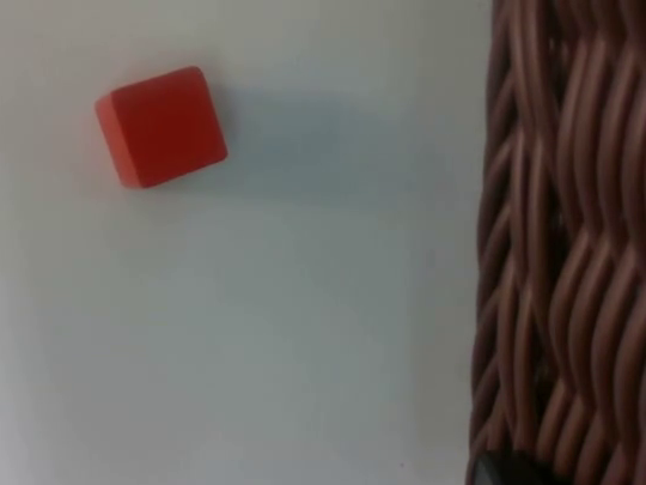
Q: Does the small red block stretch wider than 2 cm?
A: Yes.
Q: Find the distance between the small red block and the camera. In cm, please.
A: 21.8 cm.
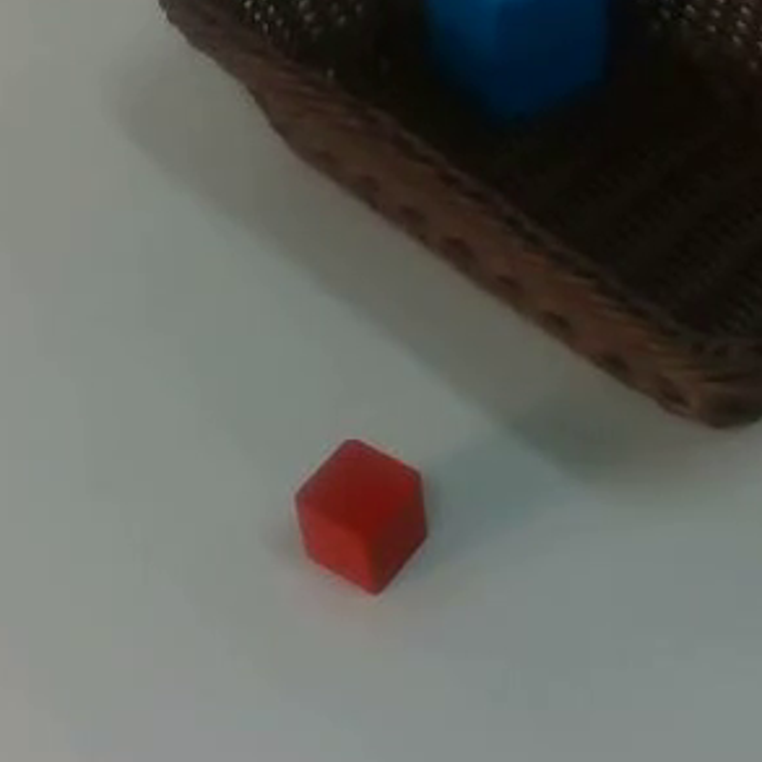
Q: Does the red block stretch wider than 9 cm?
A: No.
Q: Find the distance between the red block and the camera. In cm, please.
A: 46.3 cm.
